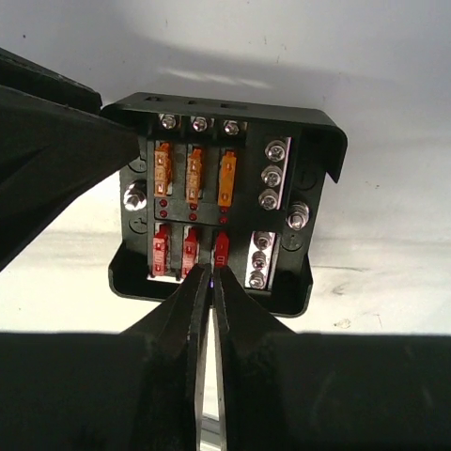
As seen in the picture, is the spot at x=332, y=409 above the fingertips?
No.
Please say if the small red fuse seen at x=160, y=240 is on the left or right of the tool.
Left.
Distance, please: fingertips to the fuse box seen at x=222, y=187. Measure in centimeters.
Roughly 3.6 centimeters.
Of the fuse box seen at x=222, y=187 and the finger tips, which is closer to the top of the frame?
The fuse box seen at x=222, y=187.
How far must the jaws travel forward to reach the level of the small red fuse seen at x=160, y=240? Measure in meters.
Roughly 0.009 meters.
